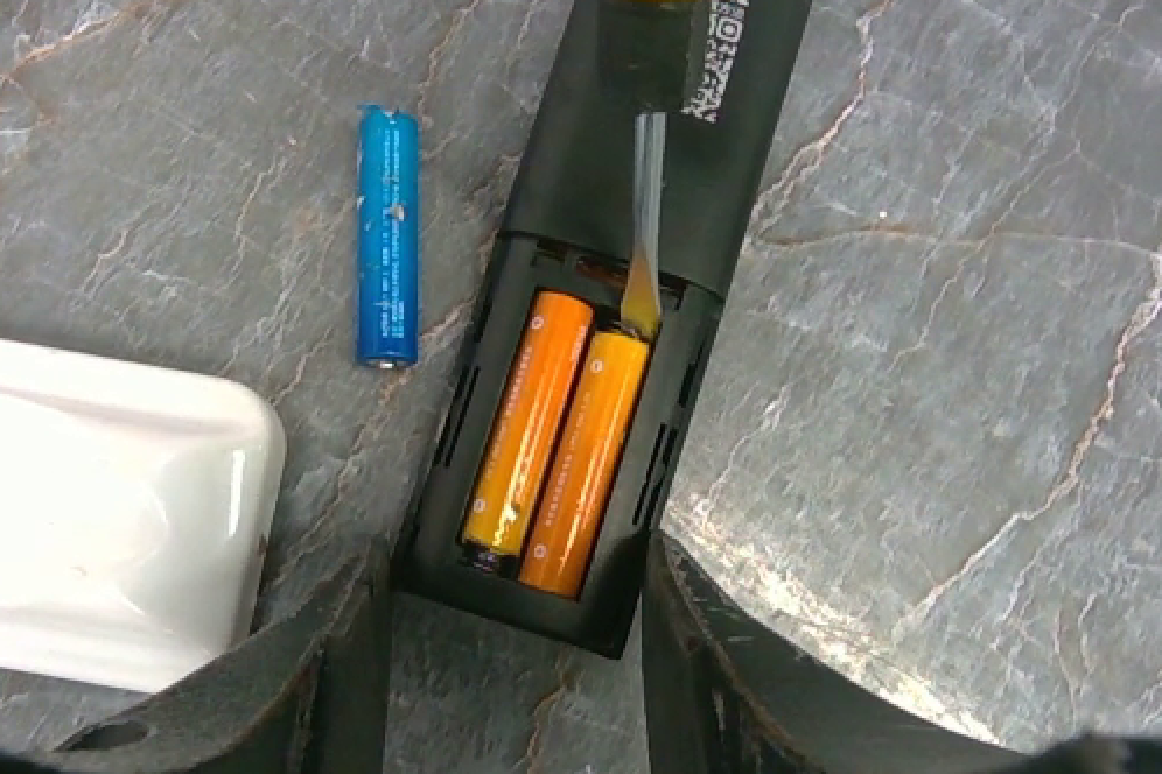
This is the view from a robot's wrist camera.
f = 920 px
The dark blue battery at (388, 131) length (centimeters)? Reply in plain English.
The overall length of the dark blue battery at (388, 131) works out to 4.4 cm.
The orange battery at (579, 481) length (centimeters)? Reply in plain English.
The overall length of the orange battery at (579, 481) works out to 4.2 cm.
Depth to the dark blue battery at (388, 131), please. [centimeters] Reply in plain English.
From the viewpoint of this photo, the dark blue battery at (388, 131) is 15.3 cm away.
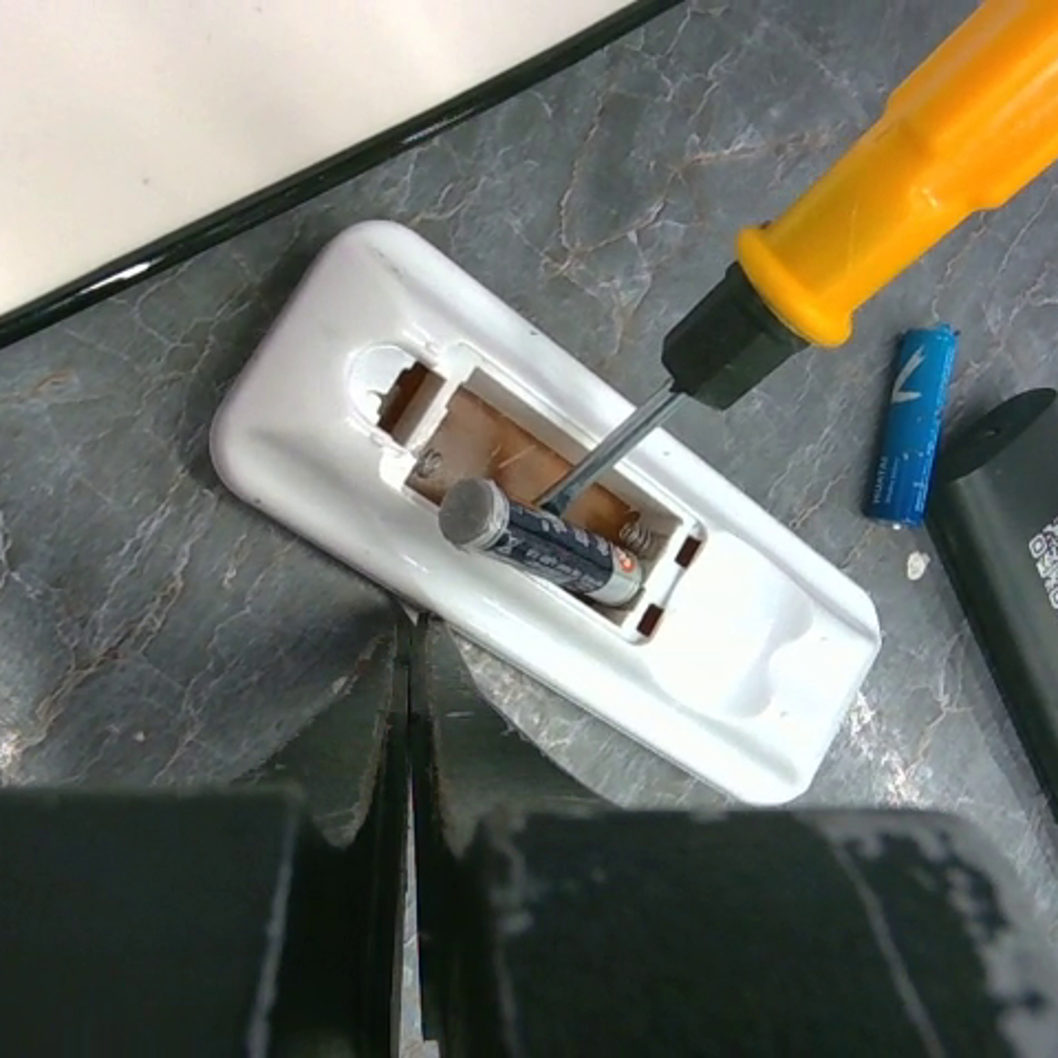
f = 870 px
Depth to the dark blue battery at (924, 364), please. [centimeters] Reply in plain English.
From the viewpoint of this photo, the dark blue battery at (924, 364) is 18.1 cm away.
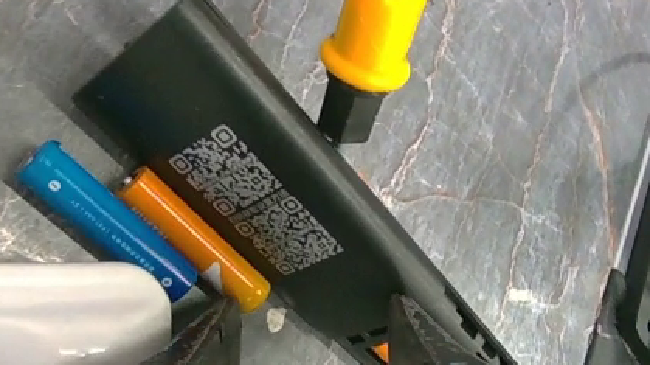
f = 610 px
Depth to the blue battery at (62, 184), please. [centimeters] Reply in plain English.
From the viewpoint of this photo, the blue battery at (62, 184) is 12.3 cm away.
